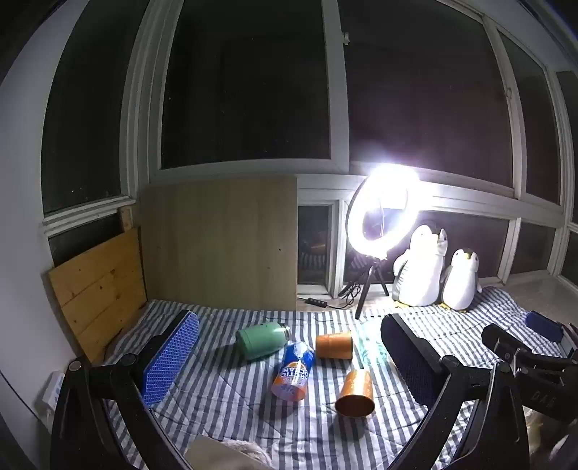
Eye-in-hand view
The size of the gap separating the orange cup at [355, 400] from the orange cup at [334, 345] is 7.1cm.
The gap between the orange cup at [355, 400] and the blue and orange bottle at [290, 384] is 5.9cm.
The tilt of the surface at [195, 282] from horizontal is 77°.
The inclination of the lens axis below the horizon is 16°.
